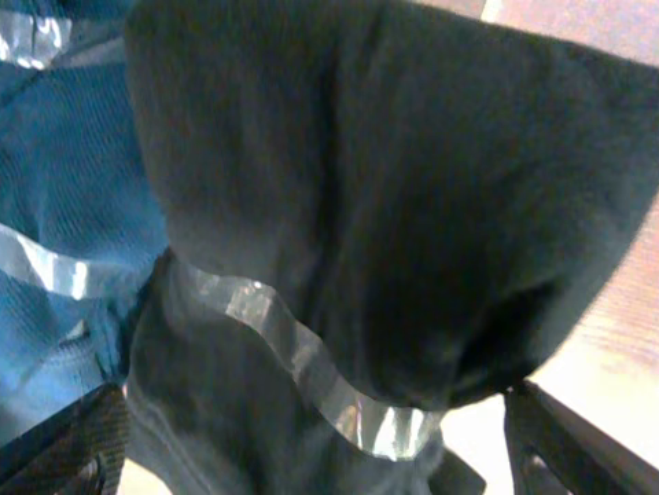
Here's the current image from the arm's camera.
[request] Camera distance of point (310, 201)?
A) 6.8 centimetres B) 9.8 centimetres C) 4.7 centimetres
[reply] B
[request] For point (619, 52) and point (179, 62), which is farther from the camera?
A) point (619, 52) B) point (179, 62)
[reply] A
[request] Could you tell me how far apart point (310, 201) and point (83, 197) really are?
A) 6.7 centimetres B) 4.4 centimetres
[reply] A
